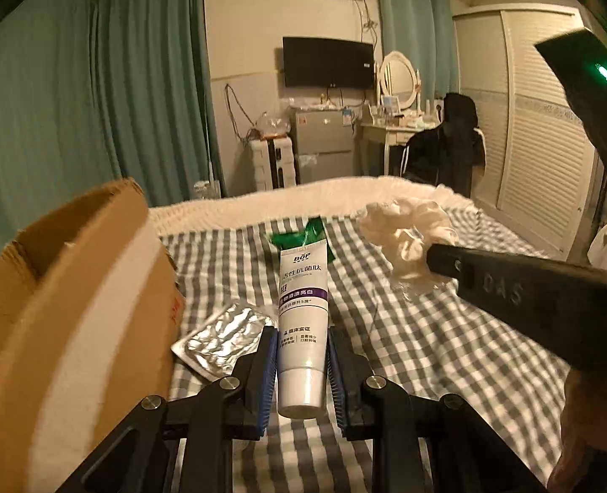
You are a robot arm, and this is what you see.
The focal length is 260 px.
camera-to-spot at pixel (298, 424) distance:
6 inches
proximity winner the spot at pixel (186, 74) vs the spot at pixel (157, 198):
the spot at pixel (186, 74)
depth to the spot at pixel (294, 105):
71 inches
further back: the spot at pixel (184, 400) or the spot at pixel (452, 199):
the spot at pixel (452, 199)
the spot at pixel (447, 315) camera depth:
9 inches
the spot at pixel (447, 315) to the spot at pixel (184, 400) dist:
10 inches
